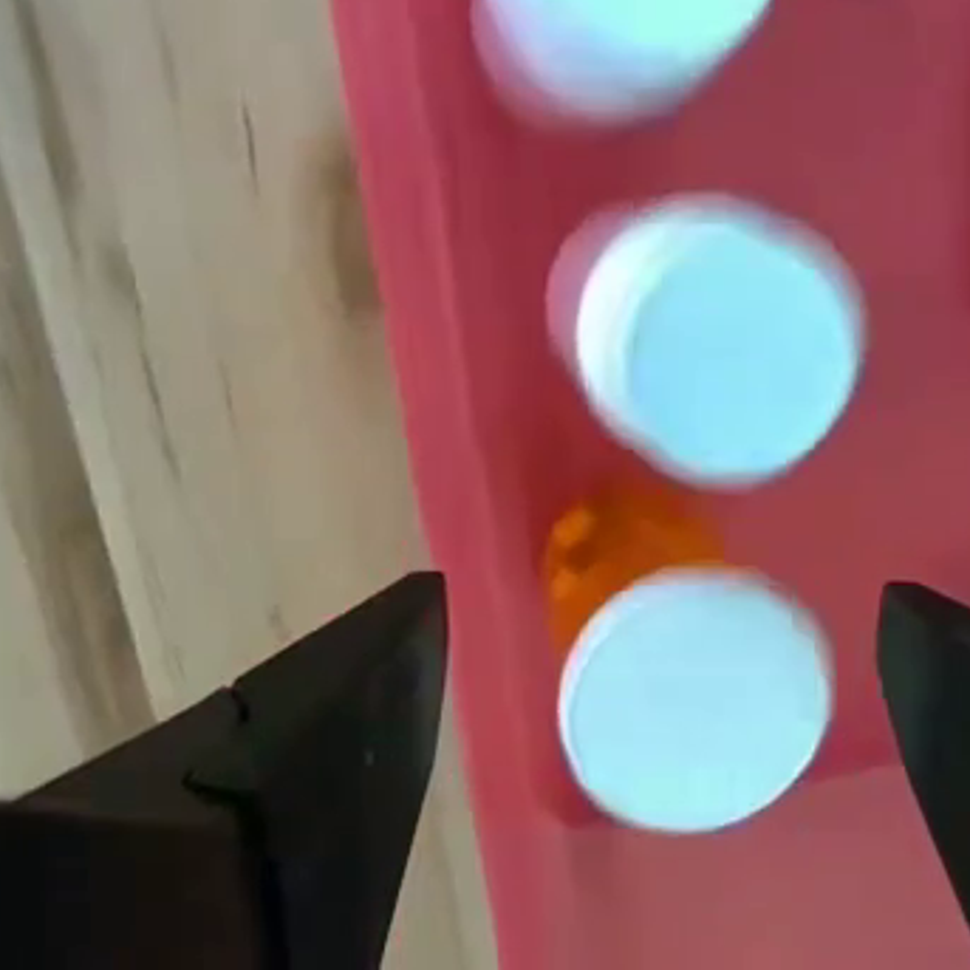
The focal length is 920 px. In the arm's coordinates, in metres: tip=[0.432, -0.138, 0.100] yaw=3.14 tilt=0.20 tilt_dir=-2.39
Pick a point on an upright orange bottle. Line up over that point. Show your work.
Upright orange bottle: pixel (694, 694)
Where the gripper would land: (577, 463)
Gap right in the image ≈ 0.010 m
Gap up in the image ≈ -0.024 m
Image right, in the arm's axes = (cos(yaw), sin(yaw)) = (cos(3.14), sin(3.14)) = (-1.000, 0.002)
Image up, in the arm's axes = (-sin(yaw), cos(yaw)) = (-0.002, -1.000)
Move = gap right × image right + gap up × image up = 0.010 × (-1.000, 0.002) + (-0.024) × (-0.002, -1.000) = (-0.010, 0.024) m
New position = tip + move = (0.432, -0.138) + (-0.010, 0.024) = (0.422, -0.114) m
Length of the move = √((-0.010)² + 0.024²) = 0.026 m
Lined up before moving (within 0.02 m)? 0.026 ≥ 0.02, so no
